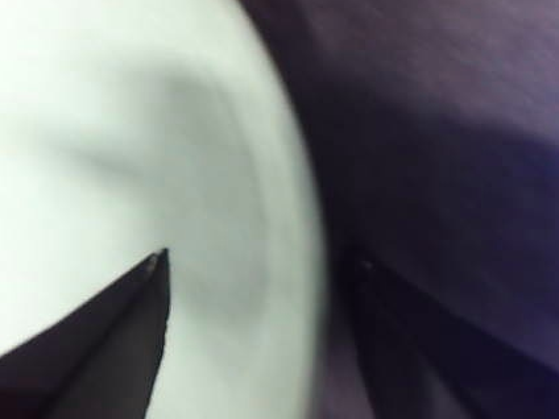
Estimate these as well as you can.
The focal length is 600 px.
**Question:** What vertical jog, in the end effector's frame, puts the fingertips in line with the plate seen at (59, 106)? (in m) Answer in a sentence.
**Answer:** That's 0.022 metres up, gripper frame.

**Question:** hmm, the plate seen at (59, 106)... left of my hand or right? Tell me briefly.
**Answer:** Should be left.

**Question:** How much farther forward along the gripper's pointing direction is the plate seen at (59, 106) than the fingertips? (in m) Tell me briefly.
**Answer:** Close to 0.057 metres.

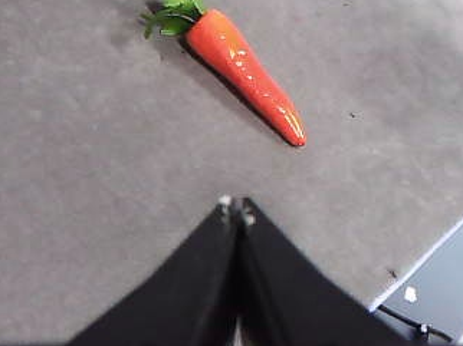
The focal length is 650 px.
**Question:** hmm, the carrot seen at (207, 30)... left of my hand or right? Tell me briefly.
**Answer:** Should be left.

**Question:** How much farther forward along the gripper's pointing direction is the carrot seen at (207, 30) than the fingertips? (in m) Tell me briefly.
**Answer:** Close to 0.434 metres.

